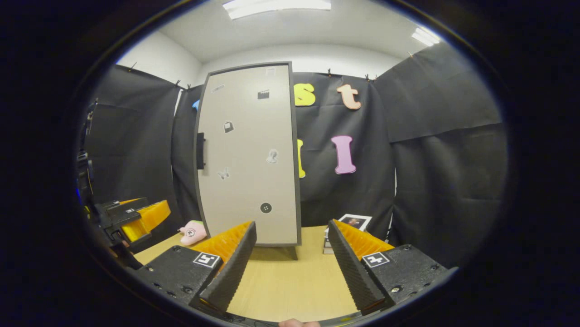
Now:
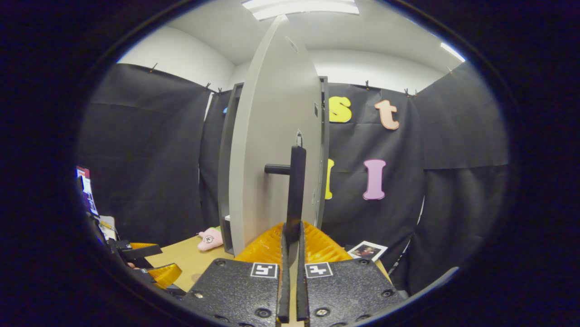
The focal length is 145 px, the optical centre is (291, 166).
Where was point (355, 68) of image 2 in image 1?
[319, 60]
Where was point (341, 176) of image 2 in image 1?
[311, 154]
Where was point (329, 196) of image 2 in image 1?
[302, 174]
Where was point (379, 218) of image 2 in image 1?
[353, 189]
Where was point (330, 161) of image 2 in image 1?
[299, 141]
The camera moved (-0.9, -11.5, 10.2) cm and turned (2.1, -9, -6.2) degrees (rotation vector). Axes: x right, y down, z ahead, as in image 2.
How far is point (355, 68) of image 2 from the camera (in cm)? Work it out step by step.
Same point in image 1: (319, 60)
Lens distortion: too large to triangulate
Estimated depth ~ 89.9 cm
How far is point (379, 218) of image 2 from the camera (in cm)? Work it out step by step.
Same point in image 1: (353, 189)
Lens distortion: too large to triangulate
Estimated depth ~ 80.5 cm
